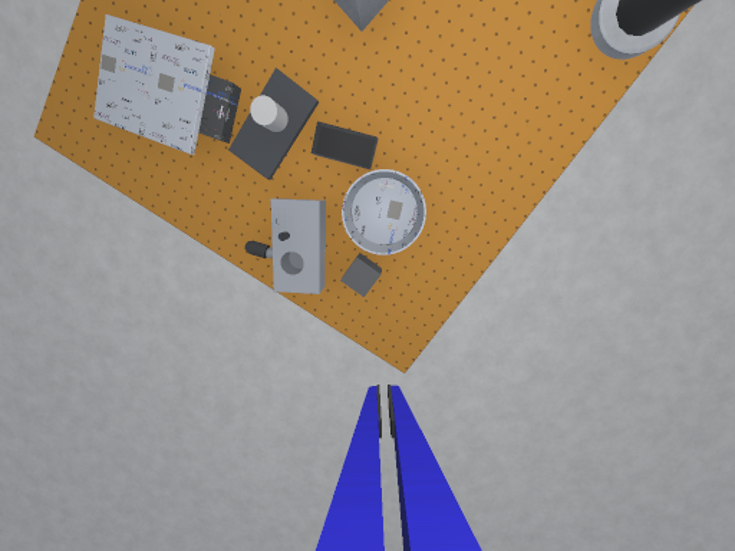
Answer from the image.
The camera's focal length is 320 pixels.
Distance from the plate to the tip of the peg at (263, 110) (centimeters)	4.3 cm
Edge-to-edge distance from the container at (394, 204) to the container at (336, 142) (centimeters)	0.8 cm
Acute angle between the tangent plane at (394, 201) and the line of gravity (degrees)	90°
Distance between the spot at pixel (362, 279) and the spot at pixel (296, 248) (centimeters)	9.9 cm
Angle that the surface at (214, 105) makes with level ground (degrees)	0°
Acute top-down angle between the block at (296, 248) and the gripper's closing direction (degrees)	86°
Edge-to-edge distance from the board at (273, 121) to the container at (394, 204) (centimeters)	10.6 cm
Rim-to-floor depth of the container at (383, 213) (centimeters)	4.4 cm
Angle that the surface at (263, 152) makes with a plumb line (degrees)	90°
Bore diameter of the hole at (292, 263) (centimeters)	3.3 cm
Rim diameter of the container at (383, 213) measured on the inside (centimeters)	10.4 cm
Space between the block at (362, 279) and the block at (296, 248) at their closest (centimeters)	2.9 cm
